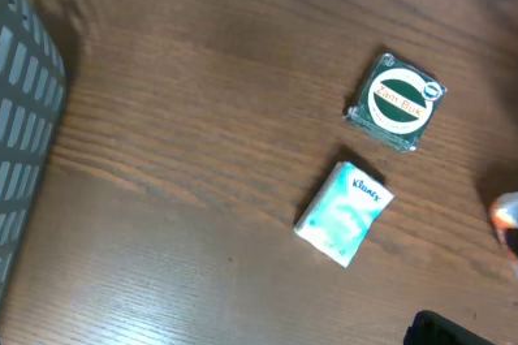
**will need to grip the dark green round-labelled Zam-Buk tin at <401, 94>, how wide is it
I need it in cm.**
6.3cm.

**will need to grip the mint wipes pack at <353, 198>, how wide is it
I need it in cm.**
4.9cm.

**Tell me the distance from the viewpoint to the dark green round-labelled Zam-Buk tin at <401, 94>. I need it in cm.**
35.9cm.

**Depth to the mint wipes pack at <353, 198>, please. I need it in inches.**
13.7in.

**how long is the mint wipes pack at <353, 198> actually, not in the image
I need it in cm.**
7.2cm.

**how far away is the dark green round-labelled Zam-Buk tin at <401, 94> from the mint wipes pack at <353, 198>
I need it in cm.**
10.0cm.

